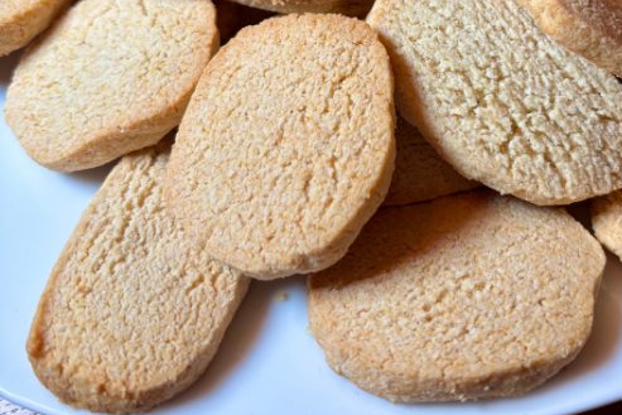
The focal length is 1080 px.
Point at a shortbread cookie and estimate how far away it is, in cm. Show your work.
Pixel: (457, 298)
Edges: (311, 328), (603, 268)
Apparent size = sqrt((603 - 311)^2 + (328 - 268)^2) = 298 px
Real size: about 6.3 cm
Distance = focal length * real size / apparent size = 1080 * 6.3 / 298 = 22.8 cm
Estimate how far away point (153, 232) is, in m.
0.238
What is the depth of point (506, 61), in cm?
24.0
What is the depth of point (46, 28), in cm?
26.8
